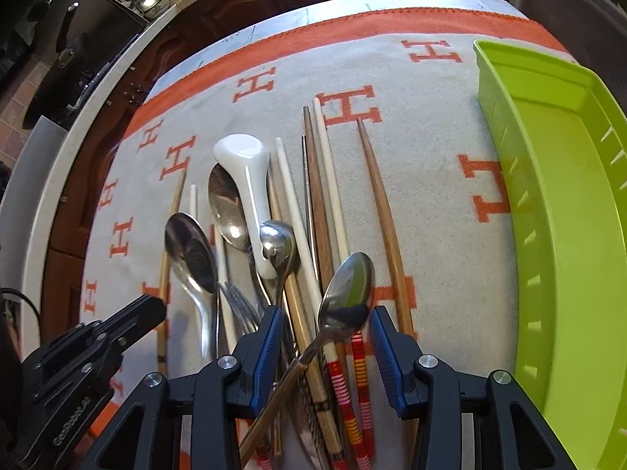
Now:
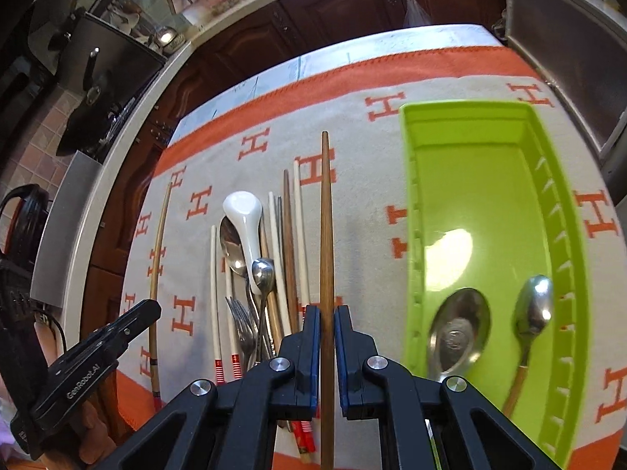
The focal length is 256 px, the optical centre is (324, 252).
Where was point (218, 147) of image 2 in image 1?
[206, 93]
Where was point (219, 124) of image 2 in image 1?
[207, 72]
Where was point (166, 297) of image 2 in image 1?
[132, 284]
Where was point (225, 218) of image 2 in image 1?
[216, 166]
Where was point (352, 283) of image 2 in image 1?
[424, 252]
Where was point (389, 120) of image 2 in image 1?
[437, 63]
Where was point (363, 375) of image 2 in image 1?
on the gripper
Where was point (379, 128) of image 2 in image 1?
[428, 70]
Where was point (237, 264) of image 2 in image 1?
[234, 232]
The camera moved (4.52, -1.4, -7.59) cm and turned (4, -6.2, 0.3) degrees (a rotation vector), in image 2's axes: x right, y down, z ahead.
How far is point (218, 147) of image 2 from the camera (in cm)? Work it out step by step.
Same point in image 1: (206, 93)
Lens distortion: too large to triangulate
Estimated depth ~ 34.6 cm
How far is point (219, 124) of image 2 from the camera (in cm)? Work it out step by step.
Same point in image 1: (207, 72)
Lens distortion: too large to triangulate
Estimated depth ~ 37.4 cm
